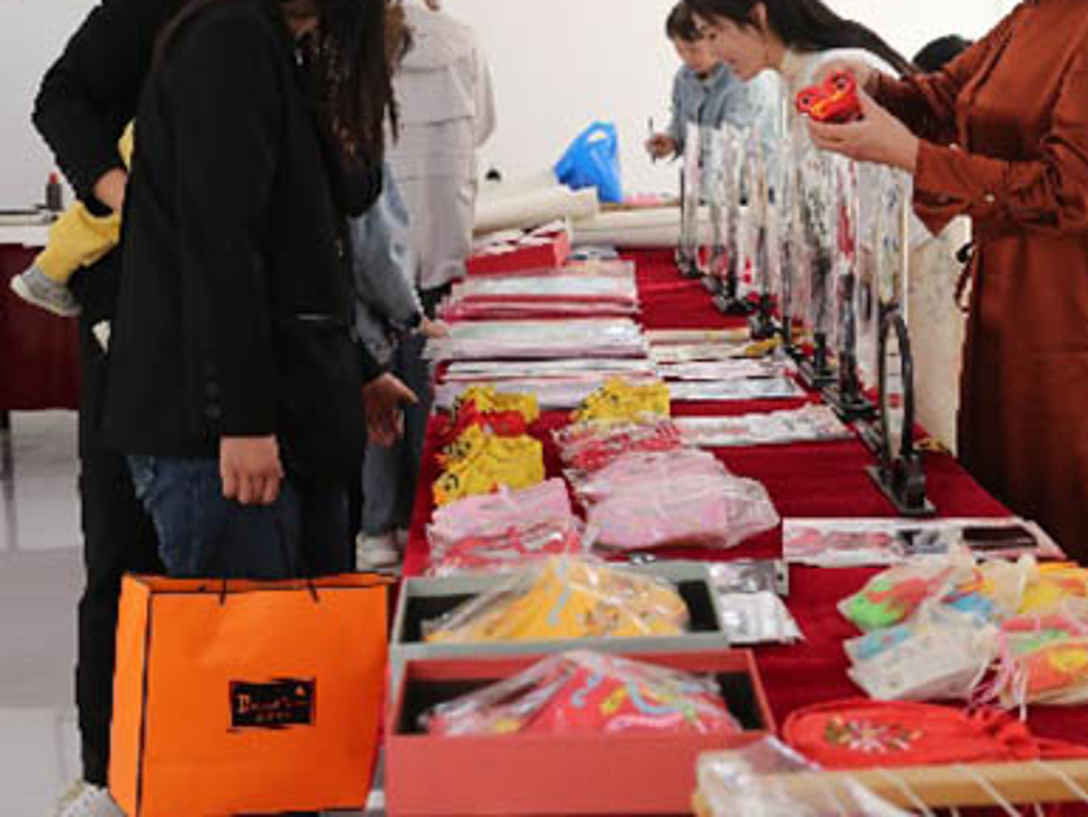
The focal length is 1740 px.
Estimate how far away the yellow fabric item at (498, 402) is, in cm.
238.7
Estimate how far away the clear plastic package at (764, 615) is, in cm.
152.1
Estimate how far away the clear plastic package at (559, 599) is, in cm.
135.8
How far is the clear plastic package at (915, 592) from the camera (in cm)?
152.1
